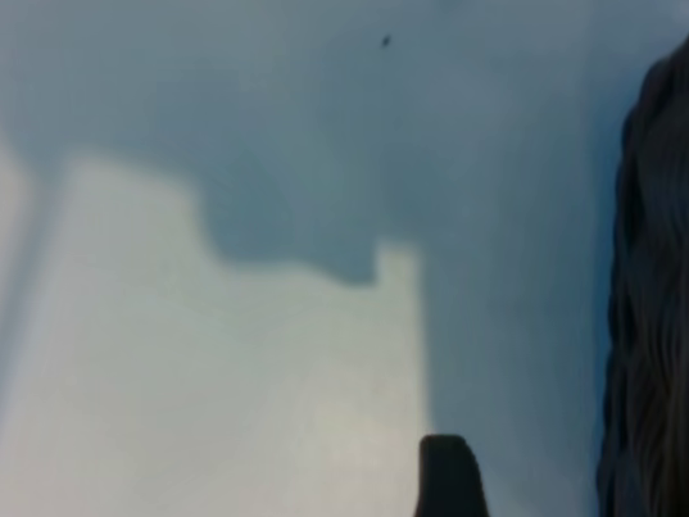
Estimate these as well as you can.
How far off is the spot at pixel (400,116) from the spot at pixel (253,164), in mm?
~32 mm

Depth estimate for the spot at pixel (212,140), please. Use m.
~0.136 m

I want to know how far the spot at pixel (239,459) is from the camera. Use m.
~0.157 m

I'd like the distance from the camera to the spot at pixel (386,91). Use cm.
~13.5 cm

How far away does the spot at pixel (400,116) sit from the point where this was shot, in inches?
~5.4 in

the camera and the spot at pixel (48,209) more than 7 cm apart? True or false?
true

